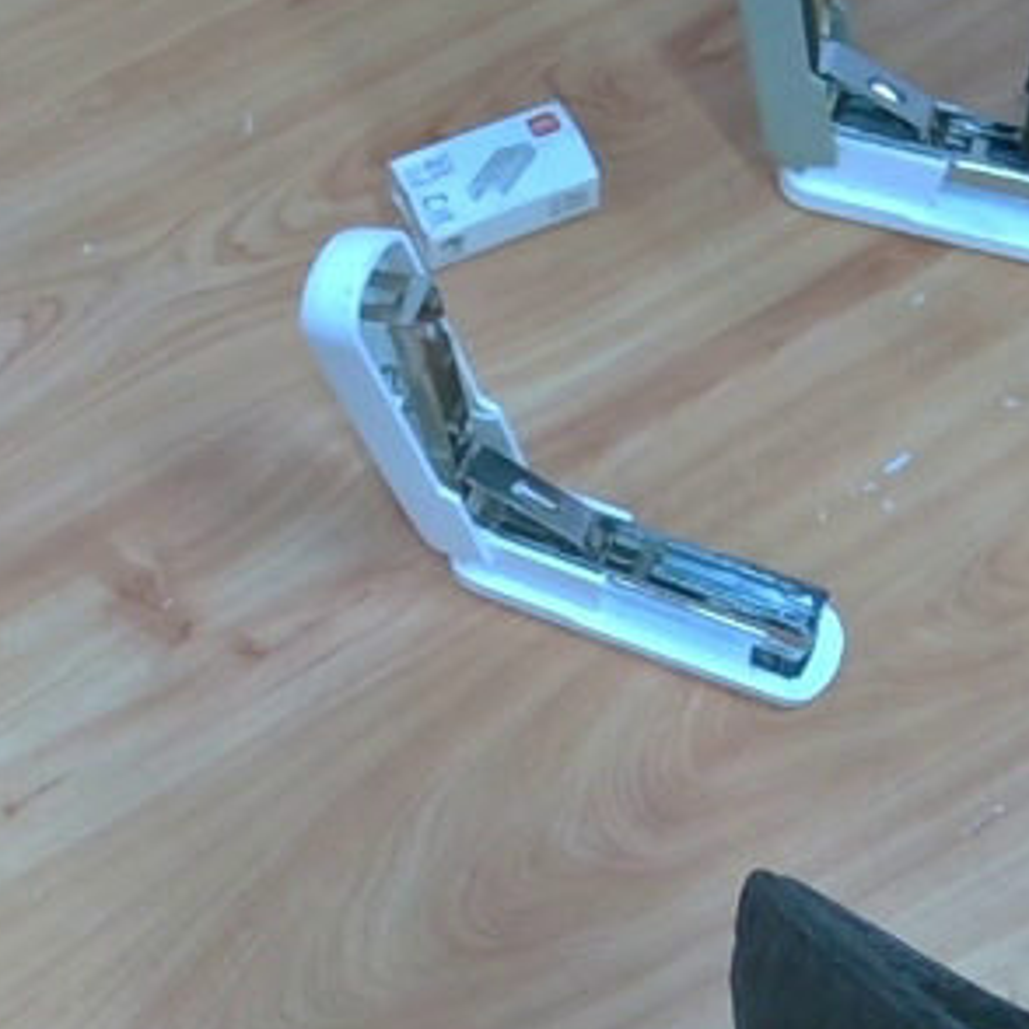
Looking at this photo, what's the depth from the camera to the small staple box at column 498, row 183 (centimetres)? 43.4 centimetres
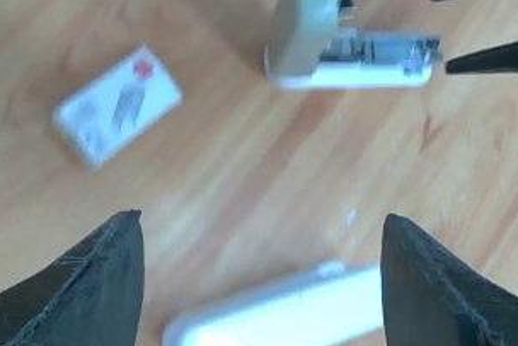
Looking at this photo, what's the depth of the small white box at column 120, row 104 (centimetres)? 34.3 centimetres
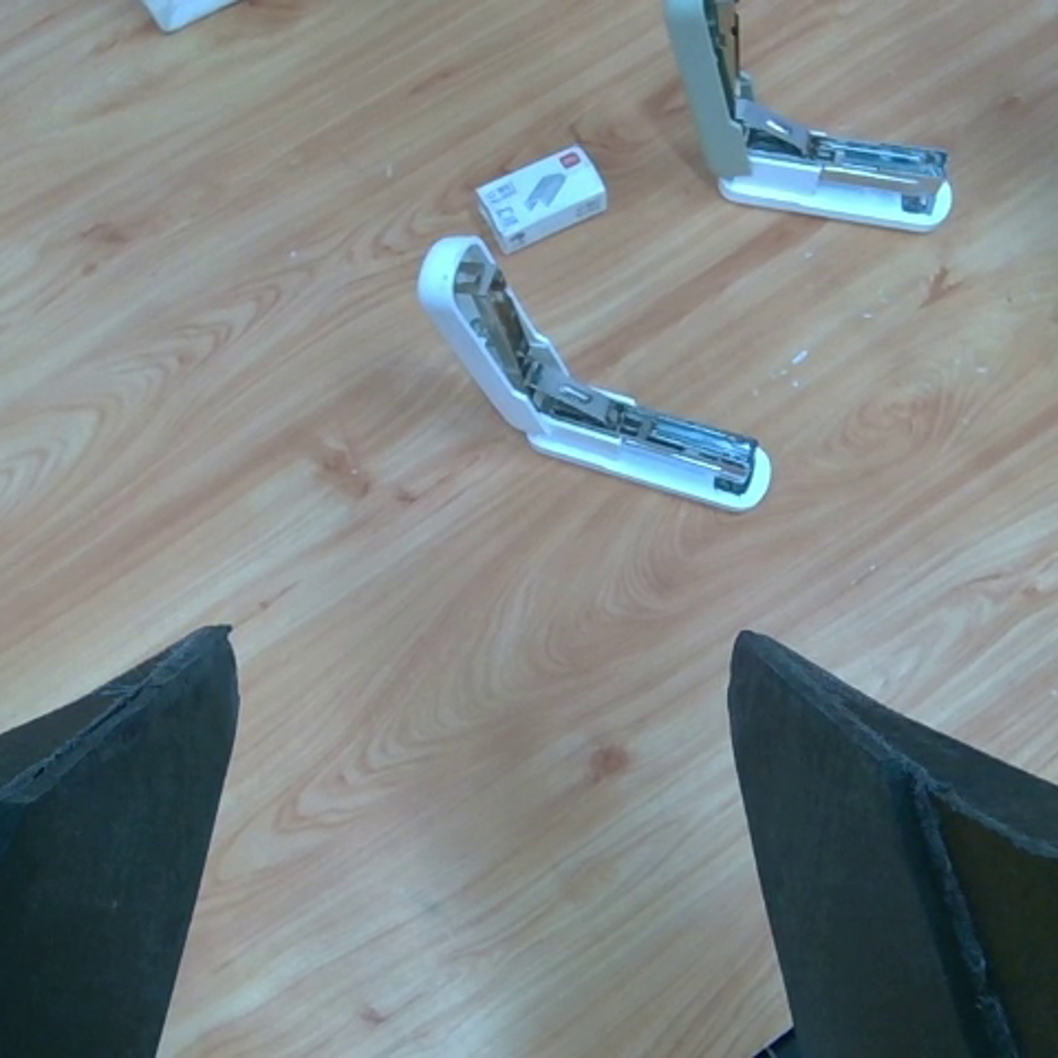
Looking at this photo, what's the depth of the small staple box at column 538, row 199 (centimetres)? 44.2 centimetres
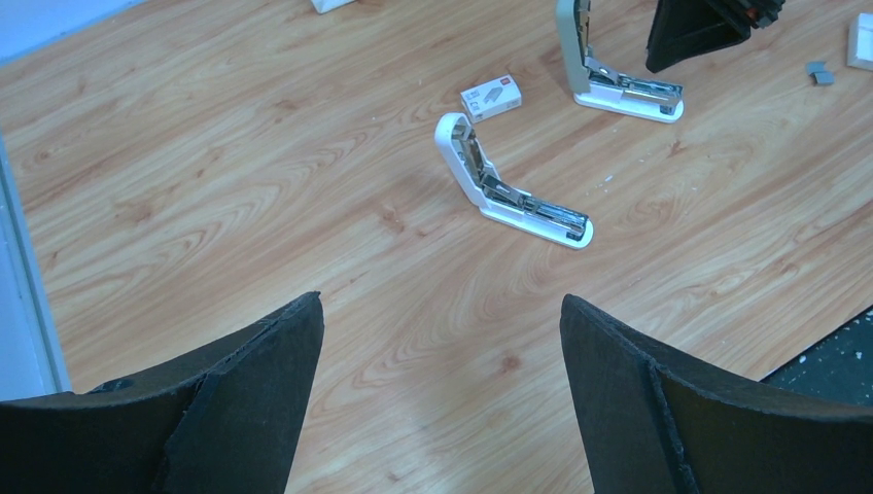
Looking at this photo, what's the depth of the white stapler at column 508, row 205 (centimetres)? 39.1 centimetres
